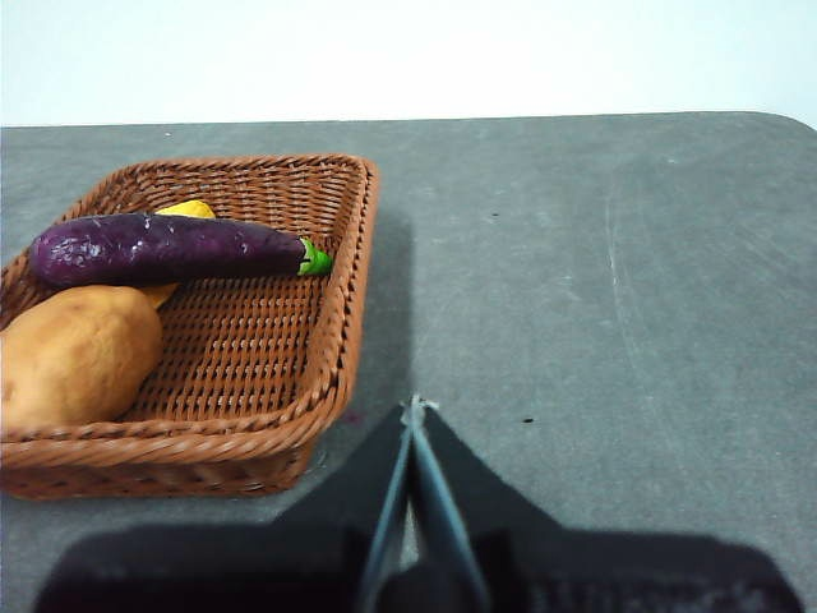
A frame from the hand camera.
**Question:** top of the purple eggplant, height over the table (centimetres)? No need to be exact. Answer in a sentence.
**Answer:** Measured up from the table, the highest point of the purple eggplant is at 9 centimetres.

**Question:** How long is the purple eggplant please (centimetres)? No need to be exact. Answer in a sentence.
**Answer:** Taking its longest dimension, the purple eggplant measures about 15 centimetres.

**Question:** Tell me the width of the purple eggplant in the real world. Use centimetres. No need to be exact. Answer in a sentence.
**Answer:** The estimated width of the purple eggplant is 3 centimetres.

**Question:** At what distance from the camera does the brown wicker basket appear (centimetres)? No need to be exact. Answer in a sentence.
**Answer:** The range from the camera to the brown wicker basket is 29 centimetres.

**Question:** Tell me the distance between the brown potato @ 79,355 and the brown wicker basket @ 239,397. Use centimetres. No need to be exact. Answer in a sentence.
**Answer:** The actual distance between the brown potato @ 79,355 and the brown wicker basket @ 239,397 is close to 8 centimetres.

